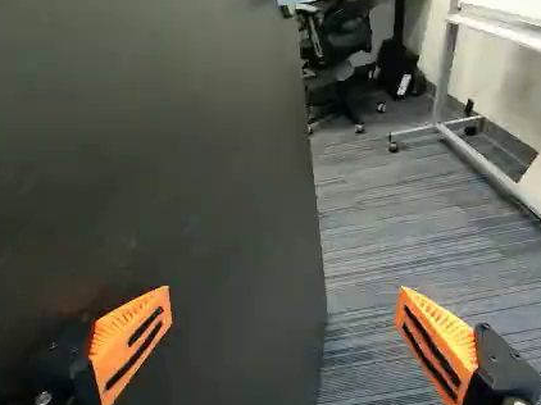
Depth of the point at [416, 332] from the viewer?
Maybe 15.0 cm.

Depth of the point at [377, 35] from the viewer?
Maybe 274.2 cm.

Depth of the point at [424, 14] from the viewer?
Maybe 231.3 cm.

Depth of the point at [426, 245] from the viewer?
Maybe 127.2 cm.

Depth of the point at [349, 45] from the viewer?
Maybe 192.9 cm.

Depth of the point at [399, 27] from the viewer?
Maybe 262.5 cm.

